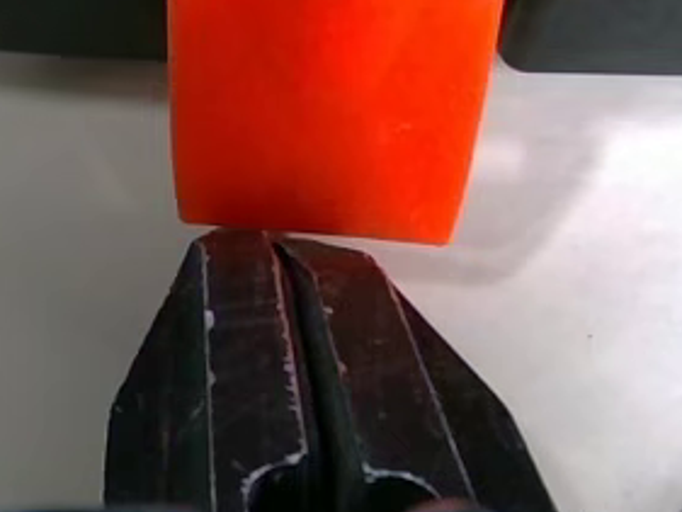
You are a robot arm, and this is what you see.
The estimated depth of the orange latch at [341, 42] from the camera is 8.1 cm.
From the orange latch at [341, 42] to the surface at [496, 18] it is 1.3 cm.
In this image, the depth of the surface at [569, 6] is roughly 9.1 cm.
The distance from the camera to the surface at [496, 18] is 8.3 cm.
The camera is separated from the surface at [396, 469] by 6.6 cm.
